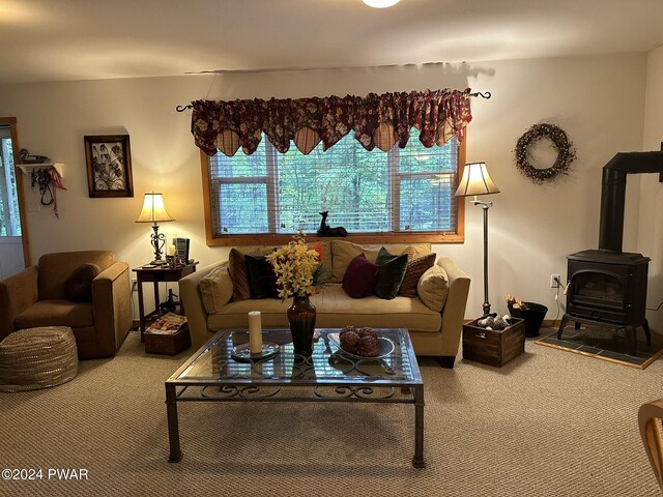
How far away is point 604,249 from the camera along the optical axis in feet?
11.3

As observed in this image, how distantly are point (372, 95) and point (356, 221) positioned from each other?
1.13 meters

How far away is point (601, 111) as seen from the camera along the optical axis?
3742 mm

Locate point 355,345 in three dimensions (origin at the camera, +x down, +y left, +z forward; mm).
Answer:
(528, -133, 2350)

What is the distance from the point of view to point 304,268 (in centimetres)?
230

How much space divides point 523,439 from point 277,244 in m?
2.64

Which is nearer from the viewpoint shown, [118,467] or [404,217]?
[118,467]

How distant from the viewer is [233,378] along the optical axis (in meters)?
2.12

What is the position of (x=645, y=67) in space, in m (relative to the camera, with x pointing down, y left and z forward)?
(-1.53, -2.67, 3.65)

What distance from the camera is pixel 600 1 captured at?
2.59 metres

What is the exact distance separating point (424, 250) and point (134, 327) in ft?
9.57

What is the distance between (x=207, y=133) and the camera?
12.8 feet

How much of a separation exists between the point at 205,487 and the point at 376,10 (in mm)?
2784

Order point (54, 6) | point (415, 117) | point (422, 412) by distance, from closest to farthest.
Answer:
point (422, 412), point (54, 6), point (415, 117)

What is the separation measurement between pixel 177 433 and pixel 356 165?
274 cm

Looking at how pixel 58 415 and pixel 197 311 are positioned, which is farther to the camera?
pixel 197 311

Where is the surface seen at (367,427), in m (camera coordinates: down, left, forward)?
(0.99, -0.20, 2.38)

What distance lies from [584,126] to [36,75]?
16.0ft

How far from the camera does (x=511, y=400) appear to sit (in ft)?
8.73

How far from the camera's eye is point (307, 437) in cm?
230

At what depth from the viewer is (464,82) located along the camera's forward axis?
3.83 meters

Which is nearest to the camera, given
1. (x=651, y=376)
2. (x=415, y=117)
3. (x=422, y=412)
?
(x=422, y=412)
